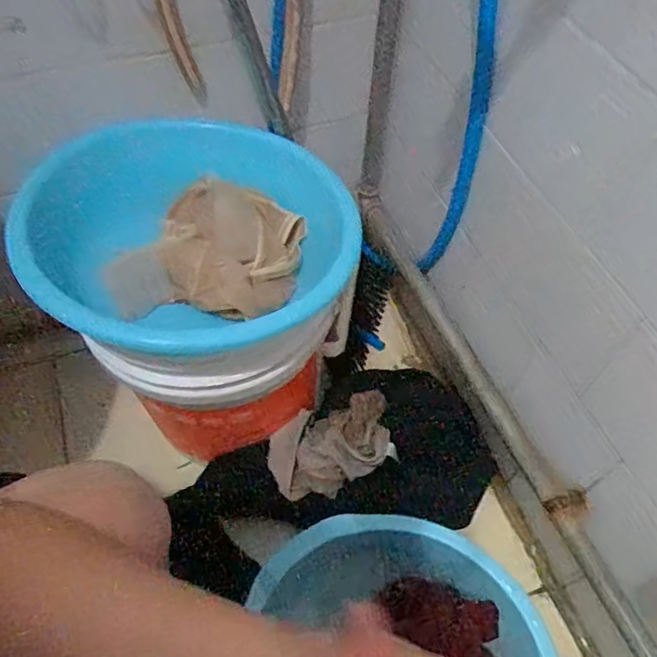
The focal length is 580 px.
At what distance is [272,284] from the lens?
67.2 cm

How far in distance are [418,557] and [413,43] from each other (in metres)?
0.64

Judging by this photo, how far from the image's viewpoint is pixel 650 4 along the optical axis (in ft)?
1.39

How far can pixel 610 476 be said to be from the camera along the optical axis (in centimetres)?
60.6

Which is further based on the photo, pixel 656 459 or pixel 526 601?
pixel 526 601

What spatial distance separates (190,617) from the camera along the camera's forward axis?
1.052ft

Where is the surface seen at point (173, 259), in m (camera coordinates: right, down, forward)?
(-0.168, -0.075, 0.627)

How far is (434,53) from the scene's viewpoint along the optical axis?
2.482 feet

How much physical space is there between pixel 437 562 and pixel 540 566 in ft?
0.79

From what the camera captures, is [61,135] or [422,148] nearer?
[61,135]

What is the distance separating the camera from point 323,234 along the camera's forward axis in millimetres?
765

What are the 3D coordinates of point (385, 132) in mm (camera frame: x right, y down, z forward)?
(85, -291, 857)

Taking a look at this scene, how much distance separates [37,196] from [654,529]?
2.393 ft

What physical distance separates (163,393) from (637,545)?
51.0cm

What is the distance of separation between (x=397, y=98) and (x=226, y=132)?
262 millimetres

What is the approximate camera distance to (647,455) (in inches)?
21.73

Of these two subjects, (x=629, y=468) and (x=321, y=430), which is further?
(x=321, y=430)

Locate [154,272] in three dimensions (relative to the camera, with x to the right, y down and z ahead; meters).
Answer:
(-0.187, -0.060, 0.621)

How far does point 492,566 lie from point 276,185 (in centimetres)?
53.4

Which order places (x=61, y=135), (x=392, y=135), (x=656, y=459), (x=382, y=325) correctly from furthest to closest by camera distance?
1. (x=382, y=325)
2. (x=392, y=135)
3. (x=61, y=135)
4. (x=656, y=459)

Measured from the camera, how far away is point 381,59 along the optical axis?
2.563 ft

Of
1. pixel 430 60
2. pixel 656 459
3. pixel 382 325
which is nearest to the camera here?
pixel 656 459

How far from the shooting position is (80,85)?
760 millimetres
